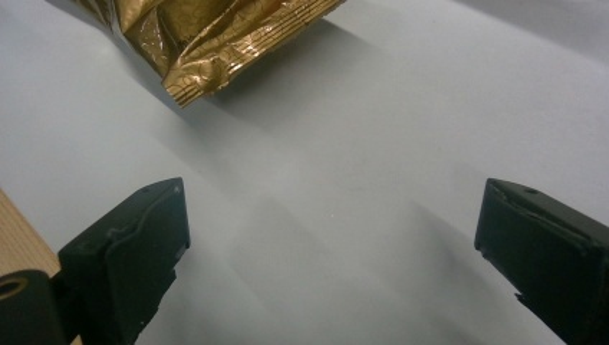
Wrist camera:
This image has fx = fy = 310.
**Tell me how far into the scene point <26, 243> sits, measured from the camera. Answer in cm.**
12cm

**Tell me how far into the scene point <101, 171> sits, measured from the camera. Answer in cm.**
13cm

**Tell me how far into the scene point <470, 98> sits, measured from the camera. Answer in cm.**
14cm

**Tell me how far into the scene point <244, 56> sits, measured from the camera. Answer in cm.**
11cm

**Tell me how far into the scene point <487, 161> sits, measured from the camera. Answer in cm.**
12cm

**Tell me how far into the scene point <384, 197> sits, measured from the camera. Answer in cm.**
12cm

